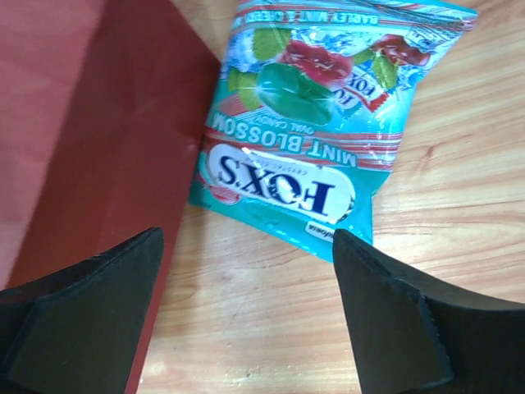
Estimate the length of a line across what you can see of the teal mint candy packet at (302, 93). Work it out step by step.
True span ≈ 11.9 cm
Edge pixels: (223, 60), (402, 136)
Span in the image = sqrt((402 - 223)^2 + (136 - 60)^2) = 194 px
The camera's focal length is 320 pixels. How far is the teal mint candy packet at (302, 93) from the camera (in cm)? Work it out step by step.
Depth = focal length * true span / span in the image = 320 * 11.9 / 194 = 19.6 cm
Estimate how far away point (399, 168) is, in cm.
21.1
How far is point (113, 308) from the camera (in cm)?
10.1
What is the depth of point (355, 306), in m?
0.12
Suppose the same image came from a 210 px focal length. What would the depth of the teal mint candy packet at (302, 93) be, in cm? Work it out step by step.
Depth = focal length * true span / span in the image = 210 * 11.9 / 194 = 12.9 cm
